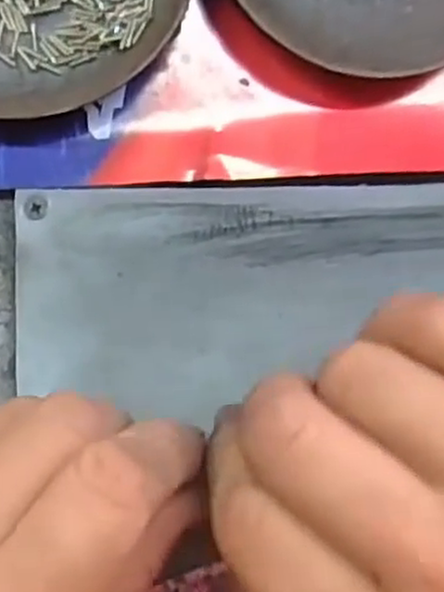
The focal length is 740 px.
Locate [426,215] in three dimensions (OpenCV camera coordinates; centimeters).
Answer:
(7.0, -2.8, 26.3)

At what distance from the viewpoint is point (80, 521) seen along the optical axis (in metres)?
0.142

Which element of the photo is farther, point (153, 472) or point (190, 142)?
point (190, 142)

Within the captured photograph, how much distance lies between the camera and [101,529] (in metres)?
0.142

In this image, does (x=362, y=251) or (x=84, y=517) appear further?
(x=362, y=251)

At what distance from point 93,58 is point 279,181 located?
0.240 feet

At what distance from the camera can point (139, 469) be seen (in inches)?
5.90

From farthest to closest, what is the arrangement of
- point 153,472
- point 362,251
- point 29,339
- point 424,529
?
point 362,251
point 29,339
point 153,472
point 424,529

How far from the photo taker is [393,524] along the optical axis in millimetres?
134

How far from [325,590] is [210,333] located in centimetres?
11.4

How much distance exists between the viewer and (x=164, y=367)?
240mm

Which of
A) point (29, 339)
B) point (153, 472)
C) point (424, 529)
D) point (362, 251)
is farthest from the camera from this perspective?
point (362, 251)

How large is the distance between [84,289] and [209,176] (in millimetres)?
56

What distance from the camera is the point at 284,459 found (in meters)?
0.144

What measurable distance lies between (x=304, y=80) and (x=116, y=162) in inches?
2.72

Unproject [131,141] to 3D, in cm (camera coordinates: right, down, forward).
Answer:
(-3.1, -5.2, 24.4)

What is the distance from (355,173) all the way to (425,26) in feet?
0.179

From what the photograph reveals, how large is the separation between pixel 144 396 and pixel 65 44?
0.117 metres

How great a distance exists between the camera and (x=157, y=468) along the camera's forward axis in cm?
15.5

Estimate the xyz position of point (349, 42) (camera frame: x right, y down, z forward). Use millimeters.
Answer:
(42, -85, 249)

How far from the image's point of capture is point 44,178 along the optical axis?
0.235 m

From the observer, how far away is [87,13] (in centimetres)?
23.3

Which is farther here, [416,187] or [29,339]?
[416,187]
